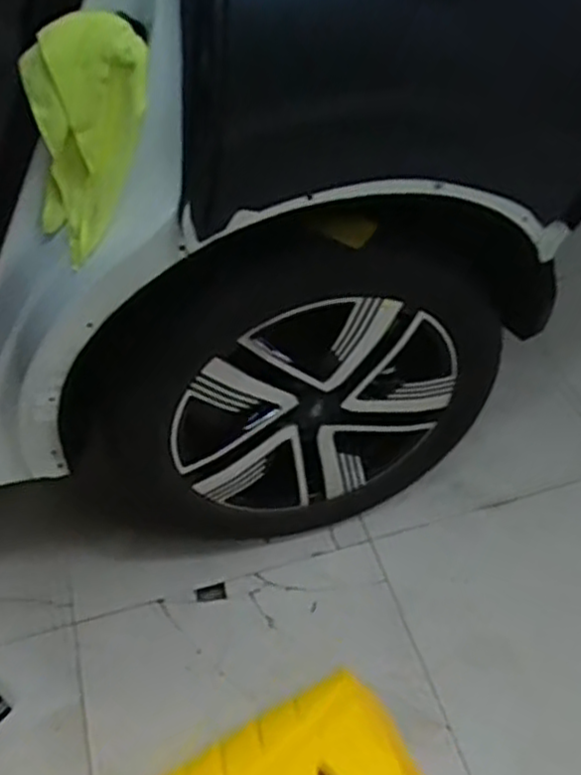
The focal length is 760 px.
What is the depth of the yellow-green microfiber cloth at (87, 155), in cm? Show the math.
Endpoints: (79, 10), (79, 268)
Physical size ~ 31.0 cm
Size in the image = 268 - 10 = 258 px
Depth = focal length * physical size / size in the image = 760 * 31.0 / 258 = 91.3 cm
